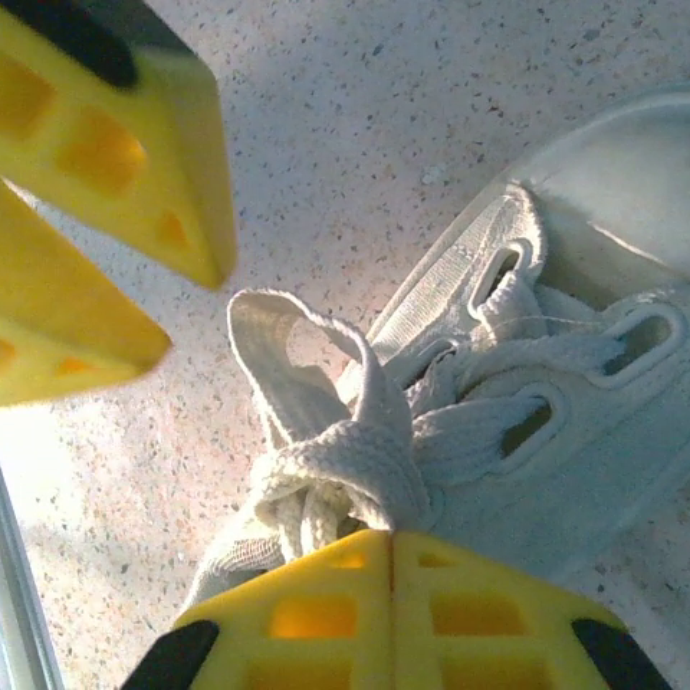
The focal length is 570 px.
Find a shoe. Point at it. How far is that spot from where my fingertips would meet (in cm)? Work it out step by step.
Where the fingertips would meet: pixel (392, 559), depth ≈ 9.3 cm
Shoe: pixel (588, 334), depth ≈ 12.3 cm
Forward = object depth - fingertip depth = 12.3 - 9.3 = 3.0 cm
Right of the fingertips ≈ 4.3 cm
Down from the fingertips ≈ -3.8 cm
Straight-line distance = sqrt(forward^2 + right^2 + down^2) = sqrt(3.0^2 + 4.3^2 + (-3.8)^2) = 6.5 cm
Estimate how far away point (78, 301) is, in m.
0.106
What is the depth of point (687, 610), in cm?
15.9
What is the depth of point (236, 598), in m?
0.069
